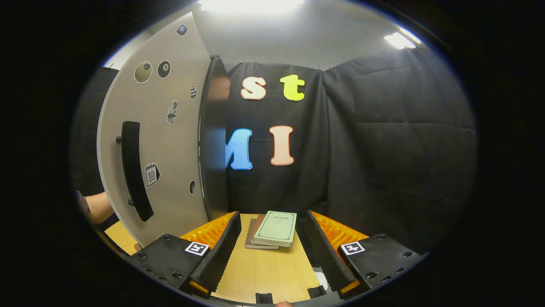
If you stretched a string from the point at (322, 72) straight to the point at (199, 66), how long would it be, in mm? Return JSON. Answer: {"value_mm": 1045}
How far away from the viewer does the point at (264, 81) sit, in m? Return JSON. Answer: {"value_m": 0.90}
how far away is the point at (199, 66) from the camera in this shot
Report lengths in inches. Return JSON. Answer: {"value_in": 11}
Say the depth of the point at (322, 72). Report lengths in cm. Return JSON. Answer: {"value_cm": 91}
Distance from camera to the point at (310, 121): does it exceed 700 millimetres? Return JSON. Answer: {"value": true}
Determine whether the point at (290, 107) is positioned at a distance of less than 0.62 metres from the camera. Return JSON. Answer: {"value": false}
